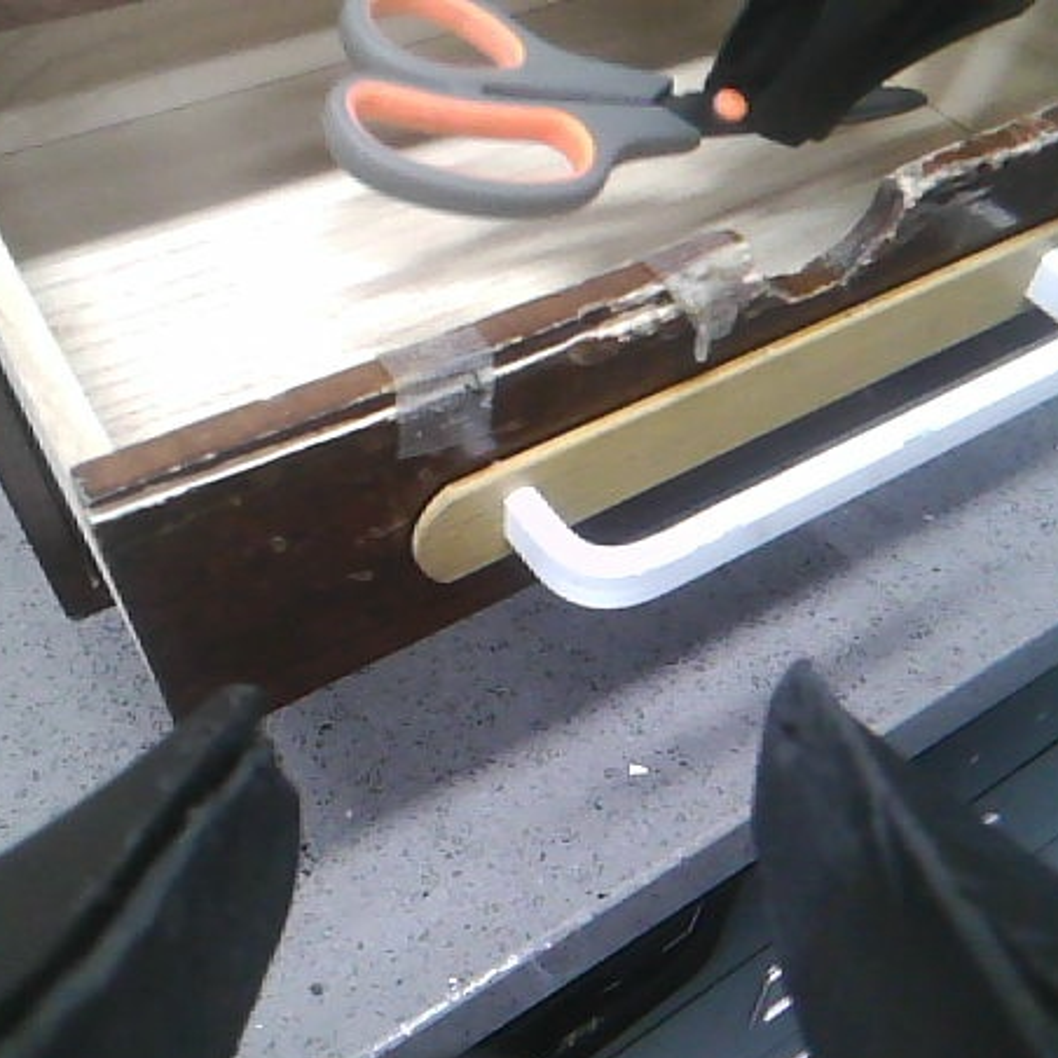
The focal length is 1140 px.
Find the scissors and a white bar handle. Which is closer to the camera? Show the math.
Scissors: at (605, 115), depth ≈ 29.5 cm
White bar handle: at (593, 574), depth ≈ 22.1 cm
Comparison: 22.1 < 29.5
Closer to the camera: white bar handle
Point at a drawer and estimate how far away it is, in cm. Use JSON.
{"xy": [260, 361], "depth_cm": 31.0}
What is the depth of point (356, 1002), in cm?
31.1
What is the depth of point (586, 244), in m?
0.338
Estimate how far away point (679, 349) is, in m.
0.234
